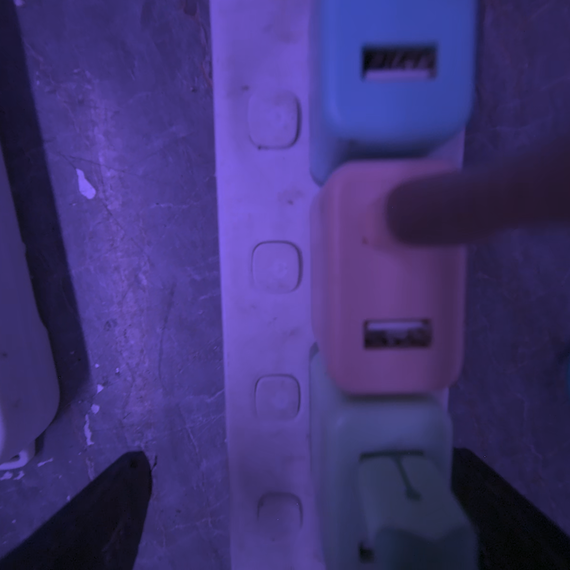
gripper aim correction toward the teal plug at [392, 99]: 1 inch right, then 4 inches up.
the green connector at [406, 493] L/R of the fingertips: Right.
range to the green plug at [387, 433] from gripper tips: 2 inches.
